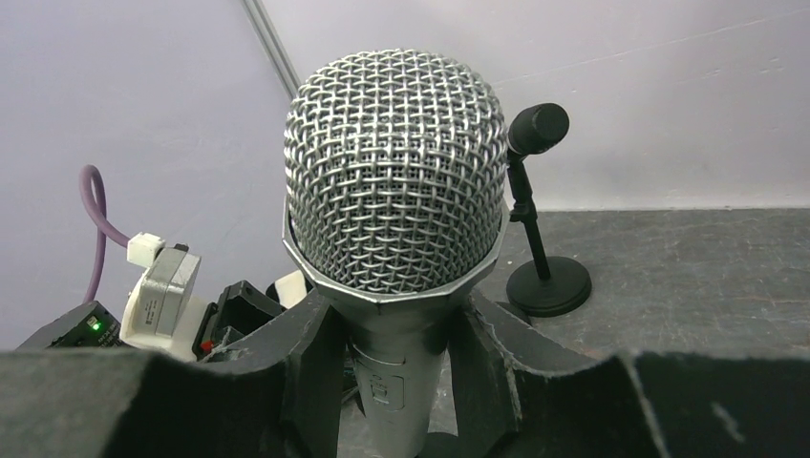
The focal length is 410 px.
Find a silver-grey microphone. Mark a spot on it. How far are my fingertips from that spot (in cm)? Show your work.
Where the fingertips would meet: at (398, 276), depth ≈ 15.0 cm
Silver-grey microphone: at (397, 217), depth ≈ 7.5 cm
Forward = object depth - fingertip depth = 7.5 - 15.0 = -7.5 cm
Right of the fingertips ≈ 0.1 cm
Down from the fingertips ≈ -1.9 cm
Straight-line distance = sqrt(forward^2 + right^2 + down^2) = sqrt((-7.5)^2 + 0.1^2 + (-1.9)^2) = 7.7 cm
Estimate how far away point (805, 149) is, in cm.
51.7
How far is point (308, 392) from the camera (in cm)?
7.2
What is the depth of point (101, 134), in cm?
69.3
